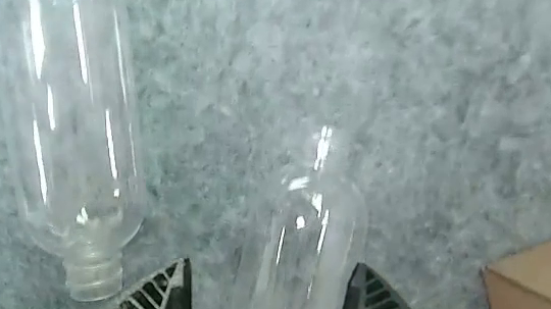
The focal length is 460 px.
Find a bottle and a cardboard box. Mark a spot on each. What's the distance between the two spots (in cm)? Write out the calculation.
Bottle: pixel (56, 11), depth ≈ 16.7 cm
Cardboard box: pixel (520, 279), depth ≈ 17.9 cm
Gap in the image plane ≈ 20.1 cm
Depth gap = 17.9 − 16.7 = 1.2 cm
Distance = √(gap in the image plane² + depth gap²) = √(20.1² + 1.2²) = 20.1 cm
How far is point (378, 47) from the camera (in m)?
0.18
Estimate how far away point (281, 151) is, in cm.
18.2
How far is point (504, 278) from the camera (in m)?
0.18
